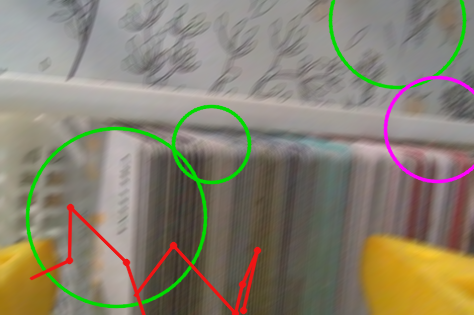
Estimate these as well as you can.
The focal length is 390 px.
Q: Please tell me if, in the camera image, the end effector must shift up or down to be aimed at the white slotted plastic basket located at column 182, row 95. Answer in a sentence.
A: Shift up, then it points at the white slotted plastic basket located at column 182, row 95.
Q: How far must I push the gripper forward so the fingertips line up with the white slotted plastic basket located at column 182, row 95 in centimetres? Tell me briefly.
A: Approx. 1.9cm.
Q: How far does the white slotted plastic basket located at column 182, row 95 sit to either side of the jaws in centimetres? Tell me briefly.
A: I'd say 0.7cm left.
